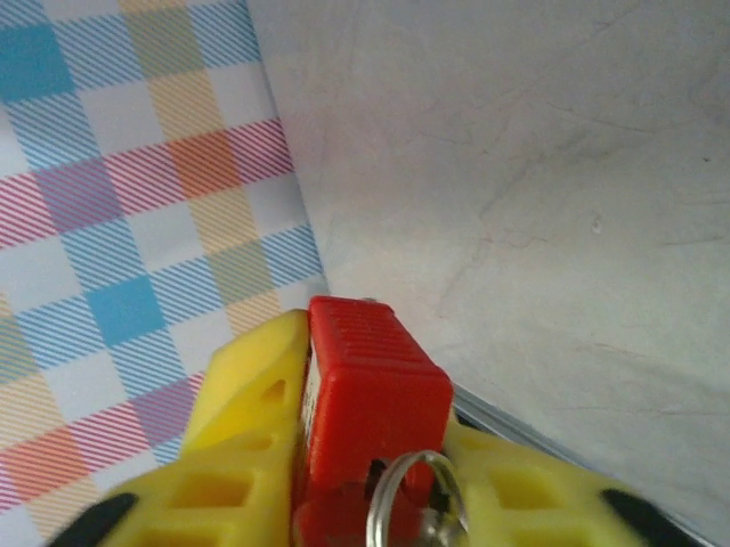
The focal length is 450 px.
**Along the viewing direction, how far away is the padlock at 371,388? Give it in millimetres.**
71 millimetres

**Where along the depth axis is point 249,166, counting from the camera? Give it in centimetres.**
69.9 centimetres

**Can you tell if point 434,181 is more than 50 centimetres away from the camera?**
no

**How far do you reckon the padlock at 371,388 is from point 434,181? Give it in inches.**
11.8 inches

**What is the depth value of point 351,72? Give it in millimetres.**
410 millimetres

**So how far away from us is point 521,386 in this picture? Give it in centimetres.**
33.4 centimetres

